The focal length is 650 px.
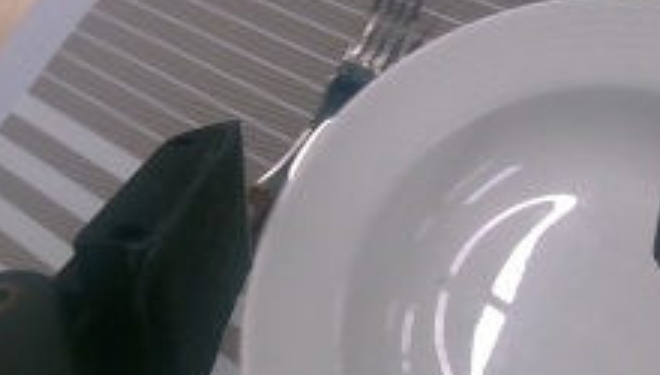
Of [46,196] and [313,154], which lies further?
[46,196]

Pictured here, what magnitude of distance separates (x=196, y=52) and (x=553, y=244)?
0.18m

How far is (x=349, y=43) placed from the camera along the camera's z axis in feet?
0.90

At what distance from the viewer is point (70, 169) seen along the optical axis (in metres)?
0.30

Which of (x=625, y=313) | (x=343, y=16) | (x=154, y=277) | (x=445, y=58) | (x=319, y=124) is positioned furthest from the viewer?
(x=343, y=16)

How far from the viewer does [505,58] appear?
0.21 m

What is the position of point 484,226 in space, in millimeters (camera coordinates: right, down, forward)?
(53, 13, 216)

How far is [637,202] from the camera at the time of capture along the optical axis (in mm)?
203

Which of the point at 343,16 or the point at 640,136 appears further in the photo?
the point at 343,16

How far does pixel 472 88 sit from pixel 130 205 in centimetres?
14.9

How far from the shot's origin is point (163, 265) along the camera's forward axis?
0.08m

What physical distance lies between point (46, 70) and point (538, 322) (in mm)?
253

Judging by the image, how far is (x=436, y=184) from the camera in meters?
0.21

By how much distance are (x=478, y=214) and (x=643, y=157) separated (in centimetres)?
5.7

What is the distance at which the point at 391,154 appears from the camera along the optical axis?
214 mm

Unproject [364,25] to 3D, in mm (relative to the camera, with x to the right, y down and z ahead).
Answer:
(16, -67, 277)

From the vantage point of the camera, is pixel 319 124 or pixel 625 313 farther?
pixel 319 124

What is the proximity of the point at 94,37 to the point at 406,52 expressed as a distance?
152 mm

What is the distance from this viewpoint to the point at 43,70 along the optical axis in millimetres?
326

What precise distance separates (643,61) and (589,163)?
0.04 meters

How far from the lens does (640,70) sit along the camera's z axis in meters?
0.20

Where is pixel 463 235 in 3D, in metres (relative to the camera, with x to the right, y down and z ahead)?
(0.046, 0.016, 0.216)

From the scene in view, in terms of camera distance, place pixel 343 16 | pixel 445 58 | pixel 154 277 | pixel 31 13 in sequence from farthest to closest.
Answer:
pixel 31 13 > pixel 343 16 > pixel 445 58 > pixel 154 277
